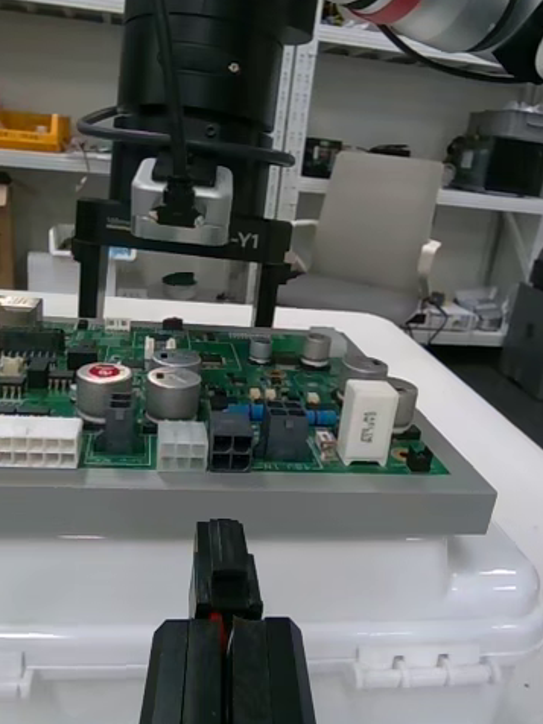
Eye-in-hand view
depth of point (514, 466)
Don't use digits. Fifty-four centimetres
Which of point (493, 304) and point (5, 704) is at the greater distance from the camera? Point (493, 304)
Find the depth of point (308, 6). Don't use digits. Thirty-one centimetres
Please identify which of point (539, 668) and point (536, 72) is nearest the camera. Point (539, 668)
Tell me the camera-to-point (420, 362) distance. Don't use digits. Seventy-eight centimetres
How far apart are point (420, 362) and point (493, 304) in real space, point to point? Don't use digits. Two hundred fifty-seven centimetres
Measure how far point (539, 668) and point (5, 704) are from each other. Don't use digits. Twenty-six centimetres
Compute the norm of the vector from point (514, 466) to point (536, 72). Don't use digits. Thirty-two centimetres
